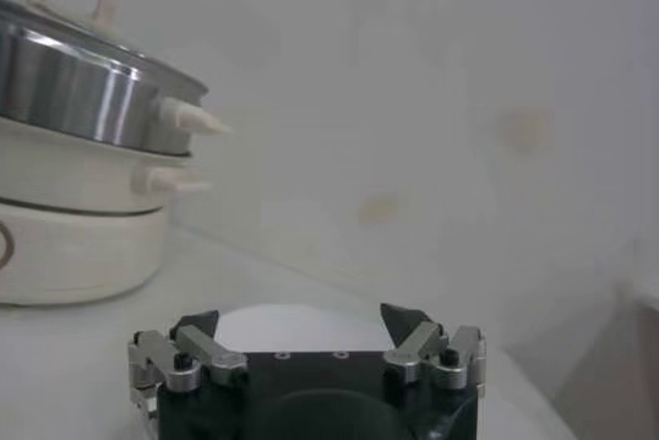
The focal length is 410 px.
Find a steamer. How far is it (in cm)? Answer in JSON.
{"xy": [23, 235], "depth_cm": 30.2}
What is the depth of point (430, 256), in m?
0.632
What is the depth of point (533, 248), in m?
0.605
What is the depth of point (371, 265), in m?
0.650
